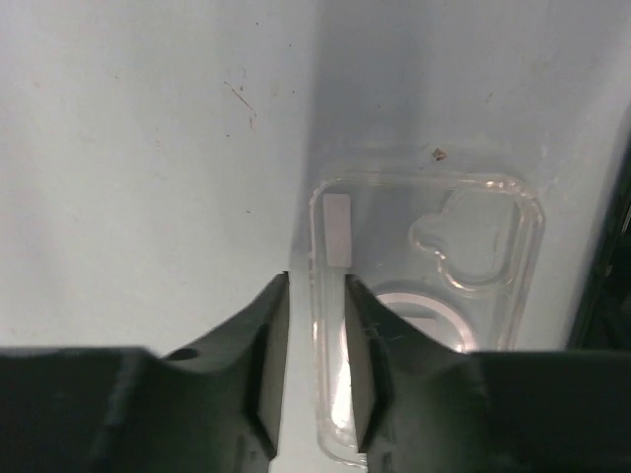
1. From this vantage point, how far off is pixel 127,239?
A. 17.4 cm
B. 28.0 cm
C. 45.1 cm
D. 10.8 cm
A
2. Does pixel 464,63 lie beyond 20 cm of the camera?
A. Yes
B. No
B
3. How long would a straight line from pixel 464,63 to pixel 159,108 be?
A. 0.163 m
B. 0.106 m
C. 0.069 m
B
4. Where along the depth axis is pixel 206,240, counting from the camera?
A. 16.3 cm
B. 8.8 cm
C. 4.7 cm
A
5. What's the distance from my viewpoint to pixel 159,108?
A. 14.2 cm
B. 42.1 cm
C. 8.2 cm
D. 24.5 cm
A
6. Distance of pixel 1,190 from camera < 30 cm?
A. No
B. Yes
B
